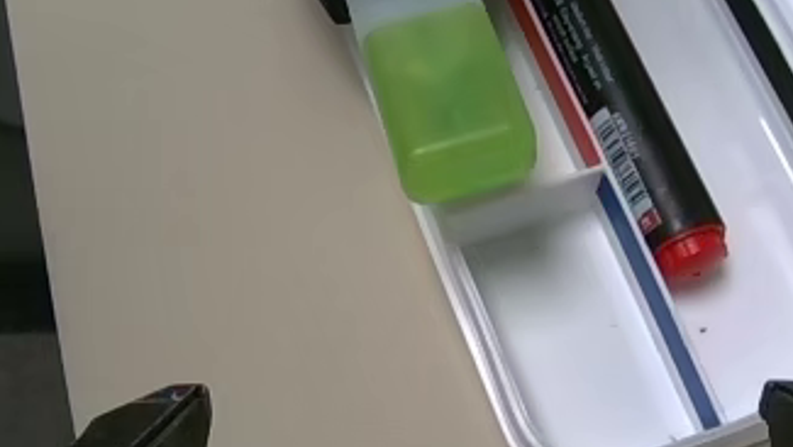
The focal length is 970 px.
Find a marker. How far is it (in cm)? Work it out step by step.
Pixel: (667, 199)
Edge pixels: (561, 67), (626, 34)
Apparent size = sqrt((626 - 561)**2 + (67 - 34)**2) = 73 px
True size ~ 1.6 cm
Depth = focal length * true size / apparent size = 970 * 1.6 / 73 = 21.3 cm
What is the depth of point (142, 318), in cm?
20.8
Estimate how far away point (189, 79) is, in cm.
22.7
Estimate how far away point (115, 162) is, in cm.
22.1
